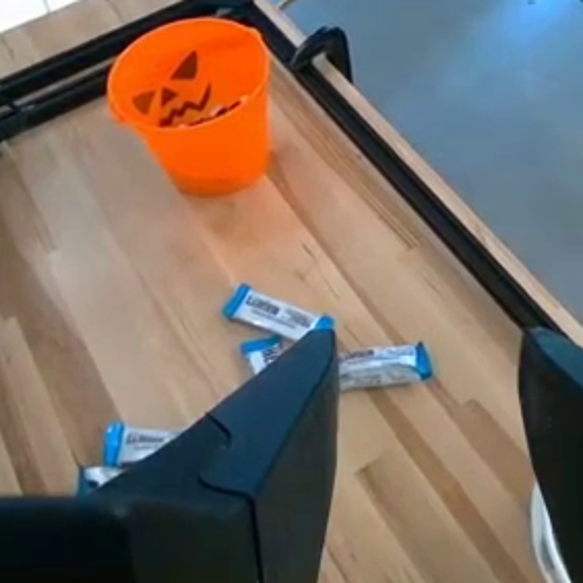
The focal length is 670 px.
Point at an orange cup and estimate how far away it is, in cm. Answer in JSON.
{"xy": [189, 75], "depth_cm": 68.4}
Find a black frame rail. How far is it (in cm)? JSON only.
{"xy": [56, 85], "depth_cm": 76.9}
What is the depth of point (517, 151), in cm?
182.4
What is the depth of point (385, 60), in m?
2.049
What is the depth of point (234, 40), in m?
0.653
